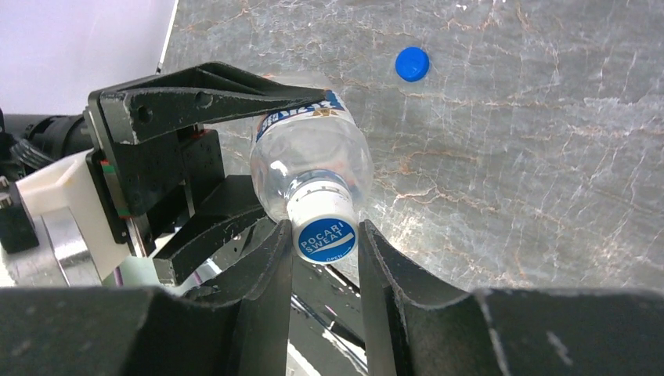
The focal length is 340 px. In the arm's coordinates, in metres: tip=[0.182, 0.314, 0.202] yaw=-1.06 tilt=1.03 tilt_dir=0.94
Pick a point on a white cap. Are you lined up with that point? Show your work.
White cap: at (319, 207)
Spot straight below the gripper: (326, 227)
Gap right in the image ≈ 0.003 m
Gap up in the image ≈ 0.010 m
Image right, in the arm's axes = (cos(yaw), sin(yaw)) = (cos(-1.06), sin(-1.06)) = (0.489, -0.872)
Image up, in the arm's axes = (-sin(yaw), cos(yaw)) = (0.872, 0.489)
Move = gap right × image right + gap up × image up = 0.003 × (0.489, -0.872) + 0.010 × (0.872, 0.489) = (0.010, 0.002) m
New position = tip + move = (0.182, 0.314) + (0.010, 0.002) = (0.192, 0.316) m
Distance to move = √(0.010² + 0.002²) = 0.010 m
Lined up (within 0.02 m)? 0.010 < 0.02, so yes
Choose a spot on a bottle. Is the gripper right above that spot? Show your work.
Bottle: at (312, 164)
Spot straight below the gripper: (326, 227)
Gap right in the image ≈ -0.015 m
Gap up in the image ≈ 0.029 m
Image right, in the arm's axes = (cos(yaw), sin(yaw)) = (cos(-1.06), sin(-1.06)) = (0.489, -0.872)
Image up, in the arm's axes = (-sin(yaw), cos(yaw)) = (0.872, 0.489)
Move = gap right × image right + gap up × image up = -0.015 × (0.489, -0.872) + 0.029 × (0.872, 0.489) = (0.018, 0.027) m
New position = tip + move = (0.182, 0.314) + (0.018, 0.027) = (0.200, 0.341) m
Distance to move = √(0.018² + 0.027²) = 0.032 m
Lined up (within 0.02 m)? 0.032 ≥ 0.02, so no
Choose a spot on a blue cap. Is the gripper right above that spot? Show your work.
Blue cap: at (411, 64)
Spot straight below the gripper: (326, 227)
Gap right in the image ≈ -0.030 m (measured parallel to the ground, though from here the point appears right of the landing spot)
Gap up in the image ≈ 0.133 m
Image right, in the arm's axes = (cos(yaw), sin(yaw)) = (cos(-1.06), sin(-1.06)) = (0.489, -0.872)
Image up, in the arm's axes = (-sin(yaw), cos(yaw)) = (0.872, 0.489)
Move = gap right × image right + gap up × image up = -0.030 × (0.489, -0.872) + 0.133 × (0.872, 0.489) = (0.101, 0.091) m
New position = tip + move = (0.182, 0.314) + (0.101, 0.091) = (0.283, 0.405) m
Distance to move = √(0.101² + 0.091²) = 0.136 m
Lined up (within 0.02 m)? 0.136 ≥ 0.02, so no
